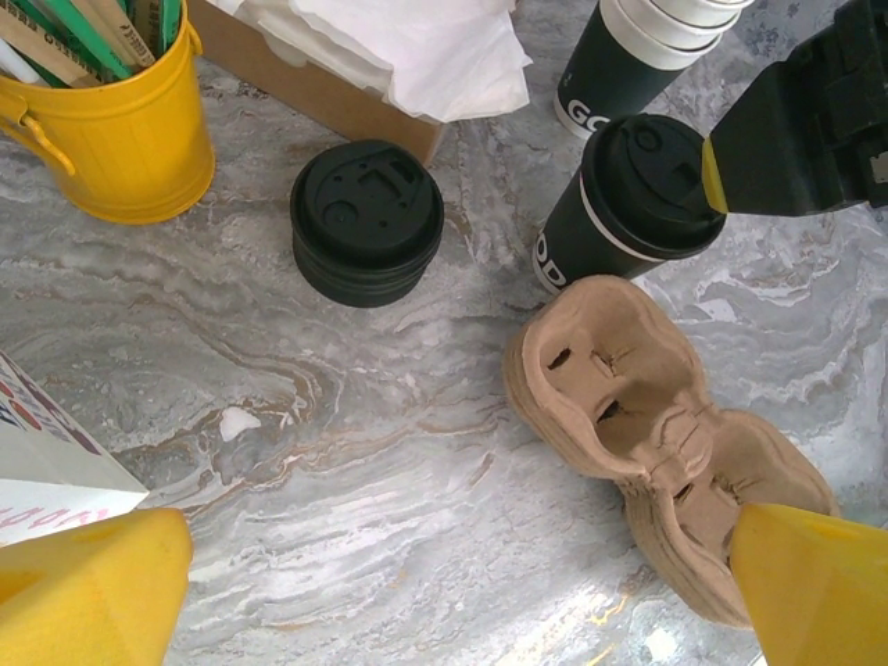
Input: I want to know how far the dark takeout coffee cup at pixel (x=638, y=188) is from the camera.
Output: Somewhere near 282 millimeters.
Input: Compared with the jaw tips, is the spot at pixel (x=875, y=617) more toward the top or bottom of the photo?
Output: The spot at pixel (x=875, y=617) is nearer the bottom of the photo than the jaw tips.
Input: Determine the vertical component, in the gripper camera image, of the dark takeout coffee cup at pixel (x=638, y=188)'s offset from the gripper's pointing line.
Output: About 19 millimeters up.
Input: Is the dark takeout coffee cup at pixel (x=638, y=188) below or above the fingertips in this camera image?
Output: In the camera image, the dark takeout coffee cup at pixel (x=638, y=188) is above the fingertips.
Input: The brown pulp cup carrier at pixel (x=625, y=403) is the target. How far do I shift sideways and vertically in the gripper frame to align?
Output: Go 107 millimeters right and 117 millimeters down.
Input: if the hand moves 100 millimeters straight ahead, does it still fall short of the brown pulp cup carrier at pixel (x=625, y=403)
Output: yes
